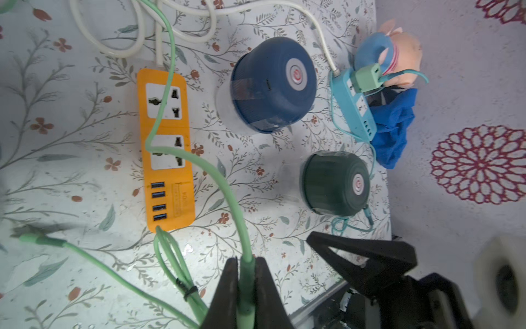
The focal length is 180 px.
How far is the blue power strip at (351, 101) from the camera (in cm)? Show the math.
Actual size ≈ 15.4 cm
Edges: (340, 74), (368, 140)
Size in pixels = sqrt((368 - 340)^2 + (140 - 74)^2) = 72 px
Distance from the camera = focal length * actual size / size in pixels = 180 * 15.4 / 72 = 38.5 cm
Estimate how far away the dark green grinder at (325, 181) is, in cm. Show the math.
Actual size ≈ 9.1 cm
Edges: (300, 179), (369, 186)
Size in pixels = sqrt((369 - 300)^2 + (186 - 179)^2) = 69 px
Distance from the camera = focal length * actual size / size in pixels = 180 * 9.1 / 69 = 23.7 cm
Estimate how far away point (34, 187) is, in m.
0.164
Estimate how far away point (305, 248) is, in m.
0.333
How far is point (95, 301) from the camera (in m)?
0.182
